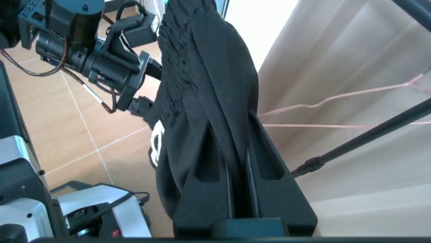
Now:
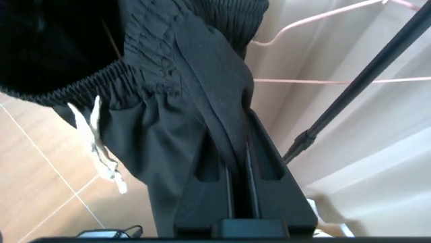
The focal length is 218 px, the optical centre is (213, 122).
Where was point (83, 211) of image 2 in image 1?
[101, 166]
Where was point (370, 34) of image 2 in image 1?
[396, 94]
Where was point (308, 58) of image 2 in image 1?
[337, 94]
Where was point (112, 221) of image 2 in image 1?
[123, 183]
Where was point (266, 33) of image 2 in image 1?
[307, 63]
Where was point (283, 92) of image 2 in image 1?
[305, 116]
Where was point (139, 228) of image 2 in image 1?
[147, 195]
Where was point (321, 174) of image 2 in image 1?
[317, 198]
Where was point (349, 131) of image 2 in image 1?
[354, 168]
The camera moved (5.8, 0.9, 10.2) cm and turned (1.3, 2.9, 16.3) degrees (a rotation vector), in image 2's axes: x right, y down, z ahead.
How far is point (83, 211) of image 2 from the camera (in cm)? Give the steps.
In image 1: (101, 166)
Lens distortion: small
Without the rotation = (101, 166) rotated by (-1.3, -2.9, -16.3) degrees = (104, 205)
Shift in x = 104 − 83 = 21 px
Pixels from centre = 104 − 213 = -109 px
Depth = (focal length × move right − pixels from centre × move ahead) ÷ shift = (218 × 5.8 − (-109) × 10.2) ÷ 21 = (1264.4 − (-1111.8)) ÷ 21 = 2376.2 ÷ 21 = 113.2 cm
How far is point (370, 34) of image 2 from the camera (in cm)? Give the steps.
In image 1: (396, 94)
Lens distortion: small
Without the rotation = (396, 94) rotated by (-1.3, -2.9, -16.3) degrees = (364, 53)
Shift in y = 53 − 34 = 19 px
Pixels from centre = 53 − 122 = -69 px
Depth = (focal length × move down − pixels from centre × move ahead) ÷ shift = (218 × 0.9 − (-69) × 10.2) ÷ 19 = (196.2 − (-703.8)) ÷ 19 = 900 ÷ 19 = 47.4 cm
